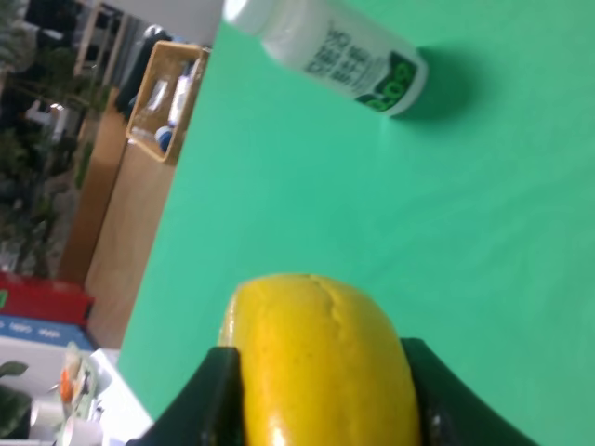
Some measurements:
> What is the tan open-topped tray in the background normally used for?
It is normally used for holding and carrying small items together.
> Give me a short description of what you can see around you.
I'm looking at a bright green surface with a white bottle near the top and a rounded yellow object close to my gripper. Beyond the edge of the surface, there is a wooden-looking floor with a tan tray holding a few items. The rest of the background at the left is cluttered and blurry, with some greenery and a red item.
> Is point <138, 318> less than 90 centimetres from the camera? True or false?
true
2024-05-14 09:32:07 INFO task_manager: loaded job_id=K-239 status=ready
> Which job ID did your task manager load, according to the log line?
The job ID loaded was K-239.
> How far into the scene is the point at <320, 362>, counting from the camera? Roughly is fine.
Relative to the camera, the point at <320, 362> sits at a depth of 9 centimetres.
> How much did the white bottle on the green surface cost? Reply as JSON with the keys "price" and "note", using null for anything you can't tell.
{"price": null, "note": "The photo doesn't show what the bottle cost, so I can't tell."}
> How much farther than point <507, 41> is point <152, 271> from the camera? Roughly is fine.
Seen from the camera, point <152, 271> lies further off than point <507, 41> by about 37 centimetres.
